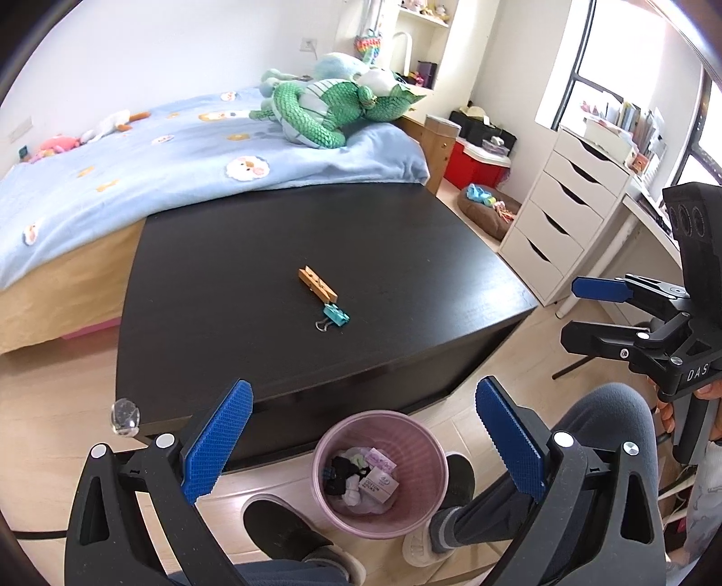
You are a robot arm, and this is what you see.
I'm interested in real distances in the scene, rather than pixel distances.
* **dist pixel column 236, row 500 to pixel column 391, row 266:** 22 inches.
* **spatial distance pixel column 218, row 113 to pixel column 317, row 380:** 45 inches.
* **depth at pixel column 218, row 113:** 31 inches.
